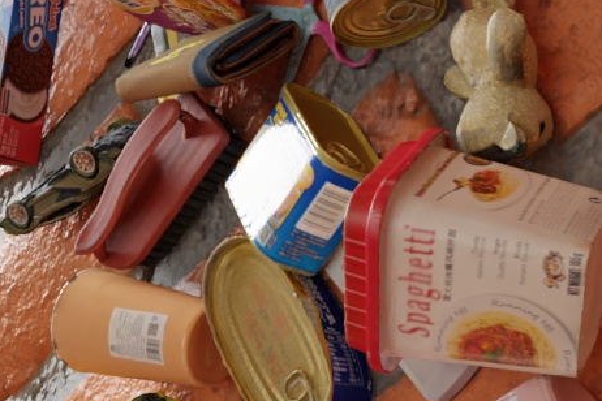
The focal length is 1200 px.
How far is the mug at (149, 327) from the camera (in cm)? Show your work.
Edges: (50, 332), (220, 354)
Actual size across the view ≈ 12.1 cm
Size in pixels = √((220 − 50)² + (354 − 332)²) = 171 px
Depth = focal length × actual size / size in pixels = 1200 × 12.1 / 171 = 84.9 cm
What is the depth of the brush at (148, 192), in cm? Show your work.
Edges: (213, 111), (97, 261)
Actual size across the view ≈ 13.9 cm
Size in pixels = √((213 − 97)² + (261 − 111)²) = 190 px
Depth = focal length × actual size / size in pixels = 1200 × 13.9 / 190 = 87.8 cm
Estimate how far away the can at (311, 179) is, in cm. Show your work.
Edges: (343, 110), (260, 250)
Actual size across the view ≈ 10.6 cm
Size in pixels = √((343 − 260)² + (250 − 110)²) = 163 px
Depth = focal length × actual size / size in pixels = 1200 × 10.6 / 163 = 78.0 cm
